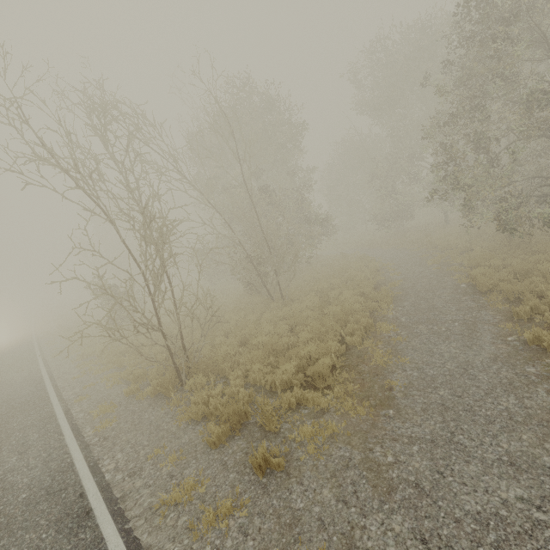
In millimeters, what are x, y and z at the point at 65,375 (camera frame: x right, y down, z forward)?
(-9298, 4448, 12219)

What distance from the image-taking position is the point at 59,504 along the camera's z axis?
4.85m

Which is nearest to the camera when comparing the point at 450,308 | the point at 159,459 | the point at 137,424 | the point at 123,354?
the point at 159,459

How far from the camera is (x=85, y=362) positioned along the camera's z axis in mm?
12969

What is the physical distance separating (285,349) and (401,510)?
557cm

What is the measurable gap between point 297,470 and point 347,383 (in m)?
2.49

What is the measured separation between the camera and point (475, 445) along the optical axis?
4.32 metres

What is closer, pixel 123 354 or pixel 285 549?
pixel 285 549

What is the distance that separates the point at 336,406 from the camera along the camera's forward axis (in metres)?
5.86

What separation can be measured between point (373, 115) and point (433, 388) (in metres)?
25.5

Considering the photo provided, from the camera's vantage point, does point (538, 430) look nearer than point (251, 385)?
Yes

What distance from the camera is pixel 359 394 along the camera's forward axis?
620cm

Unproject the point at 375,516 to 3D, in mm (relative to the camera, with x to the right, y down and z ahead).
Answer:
(1304, 3112, 3551)

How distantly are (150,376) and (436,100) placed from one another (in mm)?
28331

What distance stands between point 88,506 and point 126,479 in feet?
2.20

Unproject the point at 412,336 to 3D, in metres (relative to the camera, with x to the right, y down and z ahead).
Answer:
(4.03, 1.80, 8.08)

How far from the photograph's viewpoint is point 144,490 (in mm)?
4910

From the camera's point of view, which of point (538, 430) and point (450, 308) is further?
point (450, 308)

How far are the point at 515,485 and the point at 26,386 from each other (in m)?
15.8

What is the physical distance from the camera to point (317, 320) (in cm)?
1038

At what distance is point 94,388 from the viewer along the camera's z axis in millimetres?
10008

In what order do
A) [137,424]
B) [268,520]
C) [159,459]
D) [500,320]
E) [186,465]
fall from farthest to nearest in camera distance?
[500,320] > [137,424] > [159,459] > [186,465] > [268,520]
